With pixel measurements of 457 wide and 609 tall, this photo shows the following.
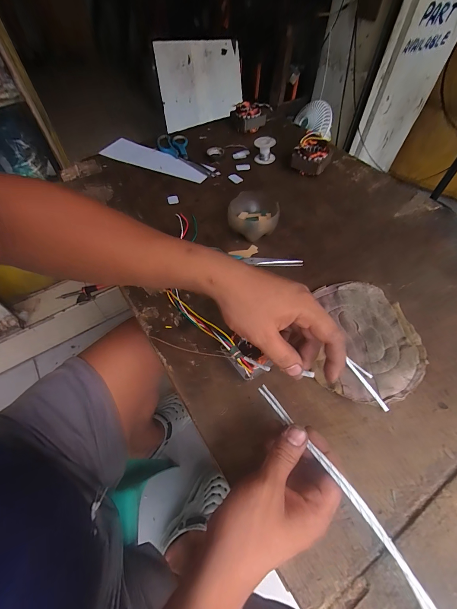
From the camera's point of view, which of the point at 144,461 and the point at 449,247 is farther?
the point at 144,461

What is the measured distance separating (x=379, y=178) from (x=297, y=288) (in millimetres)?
558

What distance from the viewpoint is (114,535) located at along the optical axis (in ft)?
1.274

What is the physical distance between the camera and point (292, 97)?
147.3cm

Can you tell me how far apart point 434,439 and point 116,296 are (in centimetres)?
104.3

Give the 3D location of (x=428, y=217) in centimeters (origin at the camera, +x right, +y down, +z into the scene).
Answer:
(40.9, -17.8, 56.0)

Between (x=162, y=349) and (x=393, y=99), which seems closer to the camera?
(x=162, y=349)

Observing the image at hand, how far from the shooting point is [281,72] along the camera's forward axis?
1.348 metres

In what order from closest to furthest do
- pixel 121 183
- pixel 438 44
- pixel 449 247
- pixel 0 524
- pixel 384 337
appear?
pixel 0 524
pixel 384 337
pixel 449 247
pixel 121 183
pixel 438 44

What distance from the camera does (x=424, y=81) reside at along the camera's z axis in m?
1.286

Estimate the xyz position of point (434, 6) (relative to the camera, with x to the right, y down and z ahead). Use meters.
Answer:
(0.754, -1.090, 1.001)

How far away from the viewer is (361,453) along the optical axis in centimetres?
32.0

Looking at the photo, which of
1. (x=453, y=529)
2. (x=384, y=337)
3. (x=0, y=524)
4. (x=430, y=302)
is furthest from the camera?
(x=430, y=302)

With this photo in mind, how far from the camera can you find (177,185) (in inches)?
24.75

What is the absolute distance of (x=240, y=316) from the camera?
25.0cm

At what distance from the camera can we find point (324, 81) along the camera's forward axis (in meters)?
1.342

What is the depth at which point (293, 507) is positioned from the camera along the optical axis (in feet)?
0.743

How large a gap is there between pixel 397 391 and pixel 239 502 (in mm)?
251

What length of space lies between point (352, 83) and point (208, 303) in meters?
1.418

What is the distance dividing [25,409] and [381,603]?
0.507m

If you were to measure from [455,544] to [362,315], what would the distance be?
0.267m

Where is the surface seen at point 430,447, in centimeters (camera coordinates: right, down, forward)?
(23.9, 16.9, 32.4)

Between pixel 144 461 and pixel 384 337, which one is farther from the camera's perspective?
pixel 144 461
